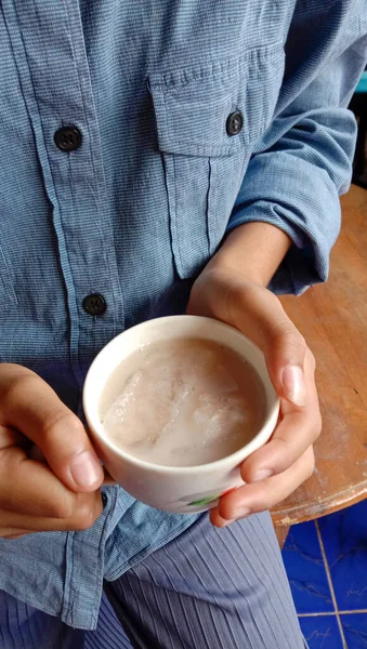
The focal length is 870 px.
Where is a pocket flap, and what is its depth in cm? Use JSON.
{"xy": [214, 103], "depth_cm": 52.8}
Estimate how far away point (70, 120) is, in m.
0.484
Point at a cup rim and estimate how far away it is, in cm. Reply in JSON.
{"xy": [191, 468], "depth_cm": 41.0}
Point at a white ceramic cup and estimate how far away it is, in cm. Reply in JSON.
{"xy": [174, 478], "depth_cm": 41.3}
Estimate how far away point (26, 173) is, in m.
0.503
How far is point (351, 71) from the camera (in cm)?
64.0
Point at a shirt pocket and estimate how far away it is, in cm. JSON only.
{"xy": [209, 143], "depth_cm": 53.8}
